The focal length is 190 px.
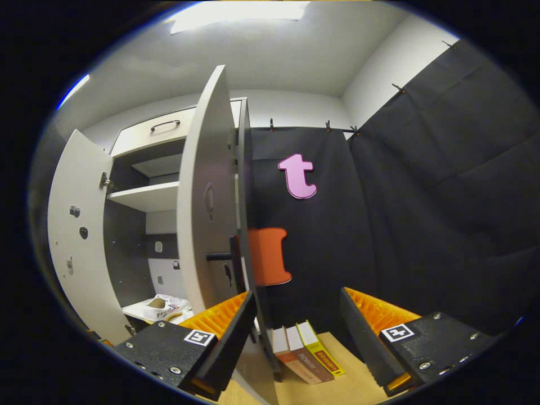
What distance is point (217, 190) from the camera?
0.27 m

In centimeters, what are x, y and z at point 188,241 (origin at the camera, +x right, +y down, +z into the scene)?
(-7.6, 3.9, 14.9)

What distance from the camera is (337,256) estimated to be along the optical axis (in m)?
0.80

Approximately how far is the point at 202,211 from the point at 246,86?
2.38m

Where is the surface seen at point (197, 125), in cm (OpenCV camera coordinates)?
(-9.1, -10.6, 18.8)

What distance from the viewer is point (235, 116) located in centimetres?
50.1

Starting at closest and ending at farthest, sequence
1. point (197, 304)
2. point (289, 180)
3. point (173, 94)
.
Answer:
1. point (197, 304)
2. point (289, 180)
3. point (173, 94)

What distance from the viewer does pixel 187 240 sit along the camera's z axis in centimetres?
14.9

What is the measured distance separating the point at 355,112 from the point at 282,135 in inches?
53.49

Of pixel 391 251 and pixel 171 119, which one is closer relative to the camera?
pixel 171 119

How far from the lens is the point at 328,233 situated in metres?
0.84

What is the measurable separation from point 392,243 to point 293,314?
633mm

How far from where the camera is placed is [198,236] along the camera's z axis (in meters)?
0.17

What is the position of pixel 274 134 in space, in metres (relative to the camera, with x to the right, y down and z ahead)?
(0.016, -0.471, 1.030)

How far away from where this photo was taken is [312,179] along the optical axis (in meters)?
0.94

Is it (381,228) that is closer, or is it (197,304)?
(197,304)

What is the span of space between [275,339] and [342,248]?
587 millimetres

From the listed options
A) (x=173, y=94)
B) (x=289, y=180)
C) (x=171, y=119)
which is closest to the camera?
(x=171, y=119)

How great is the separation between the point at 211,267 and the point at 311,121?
6.580 feet

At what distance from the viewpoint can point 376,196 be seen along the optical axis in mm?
856

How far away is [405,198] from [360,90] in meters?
1.82

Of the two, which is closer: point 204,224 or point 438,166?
point 204,224

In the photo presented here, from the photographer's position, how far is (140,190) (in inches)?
18.04
